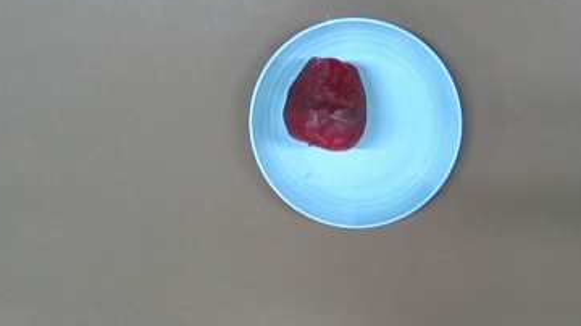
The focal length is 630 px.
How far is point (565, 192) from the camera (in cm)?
61.6
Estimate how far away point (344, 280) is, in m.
0.640
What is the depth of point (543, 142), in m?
0.608
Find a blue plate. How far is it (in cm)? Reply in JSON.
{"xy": [410, 168], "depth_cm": 60.6}
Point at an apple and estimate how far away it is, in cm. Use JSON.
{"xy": [328, 104], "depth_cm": 52.8}
